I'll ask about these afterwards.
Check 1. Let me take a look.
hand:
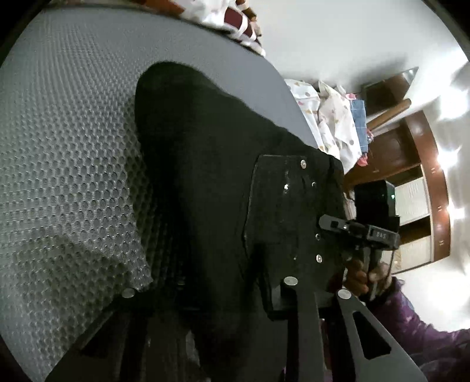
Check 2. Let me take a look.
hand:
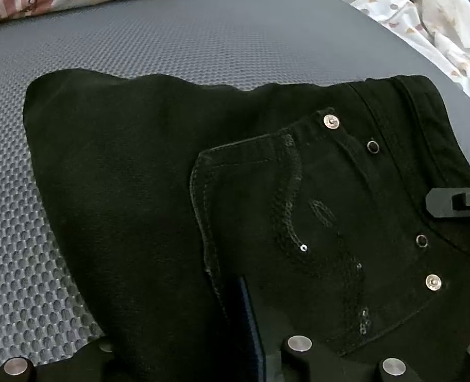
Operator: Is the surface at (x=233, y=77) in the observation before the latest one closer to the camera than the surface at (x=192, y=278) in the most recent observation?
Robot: no
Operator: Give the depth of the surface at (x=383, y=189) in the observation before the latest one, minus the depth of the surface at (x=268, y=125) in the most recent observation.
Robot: 4.4 cm
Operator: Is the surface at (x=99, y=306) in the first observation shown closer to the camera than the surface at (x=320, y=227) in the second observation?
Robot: yes
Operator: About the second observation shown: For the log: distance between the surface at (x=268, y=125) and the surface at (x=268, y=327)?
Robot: 11.1 cm
